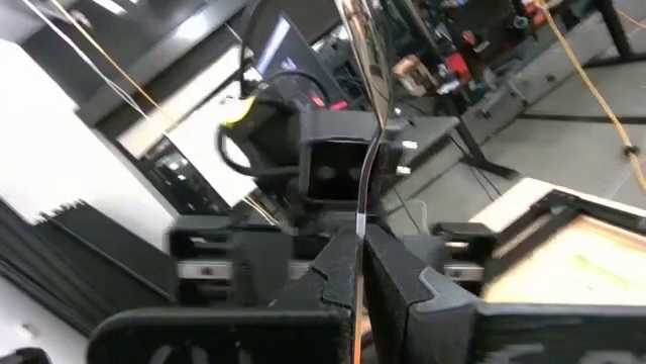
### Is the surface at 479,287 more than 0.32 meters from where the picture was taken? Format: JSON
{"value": false}

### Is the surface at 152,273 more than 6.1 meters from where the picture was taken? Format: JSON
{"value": false}

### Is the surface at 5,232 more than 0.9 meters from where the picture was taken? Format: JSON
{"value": true}

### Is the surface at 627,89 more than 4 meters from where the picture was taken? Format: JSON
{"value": false}

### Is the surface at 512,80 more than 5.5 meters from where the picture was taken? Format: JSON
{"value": false}

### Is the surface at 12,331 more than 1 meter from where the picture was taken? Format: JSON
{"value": true}

